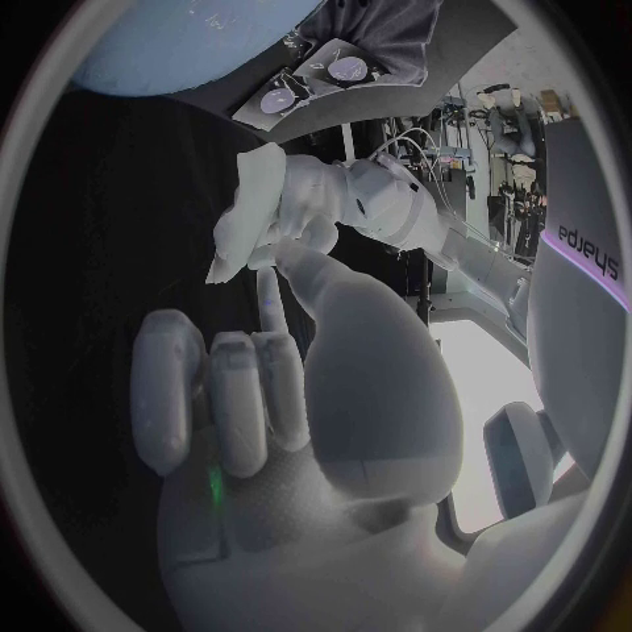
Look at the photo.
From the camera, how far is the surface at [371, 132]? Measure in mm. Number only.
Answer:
1402
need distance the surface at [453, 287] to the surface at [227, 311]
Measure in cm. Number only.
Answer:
341.5
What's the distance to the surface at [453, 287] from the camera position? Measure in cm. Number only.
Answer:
251.8
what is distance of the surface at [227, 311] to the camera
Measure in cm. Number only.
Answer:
76.9
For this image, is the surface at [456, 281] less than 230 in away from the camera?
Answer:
yep
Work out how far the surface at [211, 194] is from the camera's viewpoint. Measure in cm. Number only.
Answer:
63.8
